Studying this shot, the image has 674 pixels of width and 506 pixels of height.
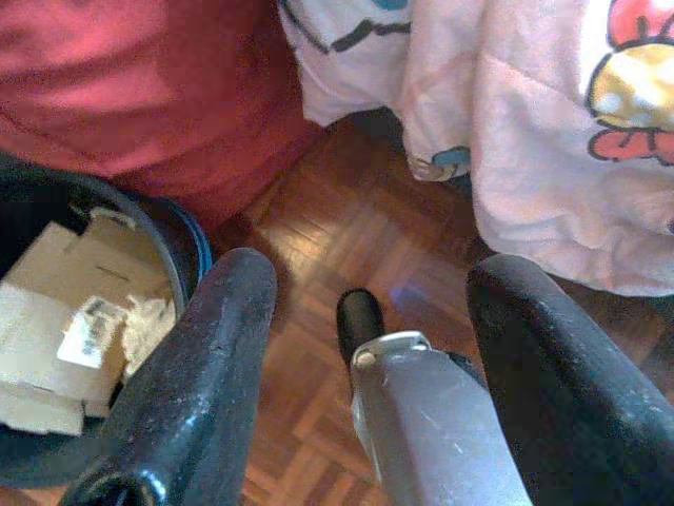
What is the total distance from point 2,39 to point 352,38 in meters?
0.22

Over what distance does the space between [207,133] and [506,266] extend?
0.40 m

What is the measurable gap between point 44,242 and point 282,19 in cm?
33.4

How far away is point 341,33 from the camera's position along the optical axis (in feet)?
1.04

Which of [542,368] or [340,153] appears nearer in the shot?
[542,368]

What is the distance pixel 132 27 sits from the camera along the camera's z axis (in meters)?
0.29

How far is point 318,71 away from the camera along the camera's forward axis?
365 millimetres

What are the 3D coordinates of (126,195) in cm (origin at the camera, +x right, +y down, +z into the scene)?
(-20.4, -5.5, 40.8)

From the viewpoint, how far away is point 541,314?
2.88 inches

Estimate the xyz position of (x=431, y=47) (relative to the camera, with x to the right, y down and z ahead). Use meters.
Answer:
(0.061, -0.134, 0.275)

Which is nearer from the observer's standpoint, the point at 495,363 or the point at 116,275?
the point at 495,363

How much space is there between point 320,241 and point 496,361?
58.0cm

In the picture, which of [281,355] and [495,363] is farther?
[281,355]

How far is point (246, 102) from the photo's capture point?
0.44 metres

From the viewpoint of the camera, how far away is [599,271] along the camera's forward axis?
0.38 meters

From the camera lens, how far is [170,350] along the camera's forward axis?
0.211ft

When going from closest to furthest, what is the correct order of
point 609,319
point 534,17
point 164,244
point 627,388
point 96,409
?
point 627,388 → point 534,17 → point 164,244 → point 96,409 → point 609,319

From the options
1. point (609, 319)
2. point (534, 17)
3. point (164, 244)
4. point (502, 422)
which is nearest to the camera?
point (502, 422)

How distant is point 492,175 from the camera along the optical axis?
0.33 m

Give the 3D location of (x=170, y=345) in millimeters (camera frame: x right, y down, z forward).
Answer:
(-26, 14, 65)

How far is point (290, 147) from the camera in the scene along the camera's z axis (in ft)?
1.86

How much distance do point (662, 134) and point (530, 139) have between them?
7.2 cm

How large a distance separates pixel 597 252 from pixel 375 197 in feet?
1.13
